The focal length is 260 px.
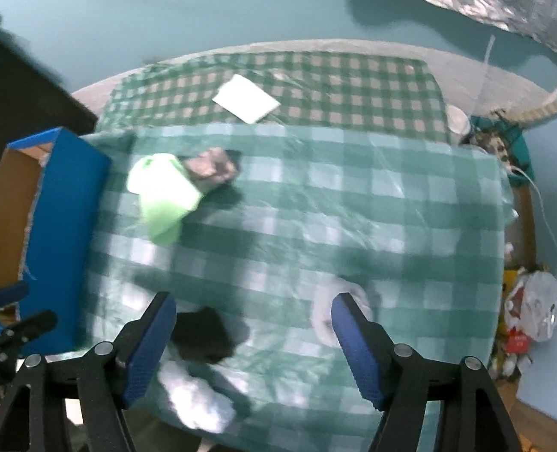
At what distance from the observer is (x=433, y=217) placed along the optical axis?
0.253 m

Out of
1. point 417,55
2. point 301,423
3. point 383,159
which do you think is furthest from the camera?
point 417,55

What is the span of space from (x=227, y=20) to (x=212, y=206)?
67.1cm

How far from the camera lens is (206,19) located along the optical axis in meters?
0.596

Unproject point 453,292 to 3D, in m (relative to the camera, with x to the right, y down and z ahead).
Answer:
(0.189, 0.070, 0.232)

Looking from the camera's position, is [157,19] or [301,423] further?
[157,19]

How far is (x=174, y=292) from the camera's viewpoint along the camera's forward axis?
278 millimetres

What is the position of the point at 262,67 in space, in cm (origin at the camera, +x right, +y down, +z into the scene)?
(-3.9, -48.7, 71.0)

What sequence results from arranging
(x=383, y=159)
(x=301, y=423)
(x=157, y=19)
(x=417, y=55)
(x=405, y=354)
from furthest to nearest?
(x=417, y=55) → (x=157, y=19) → (x=383, y=159) → (x=301, y=423) → (x=405, y=354)

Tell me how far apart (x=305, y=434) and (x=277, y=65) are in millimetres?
862

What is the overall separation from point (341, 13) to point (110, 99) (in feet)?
2.960

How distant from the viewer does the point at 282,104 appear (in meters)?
0.693

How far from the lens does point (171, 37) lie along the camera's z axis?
2.147 feet

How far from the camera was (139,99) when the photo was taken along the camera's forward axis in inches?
31.72

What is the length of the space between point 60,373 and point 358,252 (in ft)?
0.842

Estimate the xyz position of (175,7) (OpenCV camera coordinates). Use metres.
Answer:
(-0.279, -0.646, 0.533)

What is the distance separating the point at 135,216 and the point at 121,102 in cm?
79.5

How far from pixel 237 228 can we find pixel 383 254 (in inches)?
6.19

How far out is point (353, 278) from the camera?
10.03 inches

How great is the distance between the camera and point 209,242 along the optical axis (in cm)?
28.6

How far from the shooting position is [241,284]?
27.0 cm

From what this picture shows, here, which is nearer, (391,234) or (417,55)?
(391,234)

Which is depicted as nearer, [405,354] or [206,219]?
[405,354]
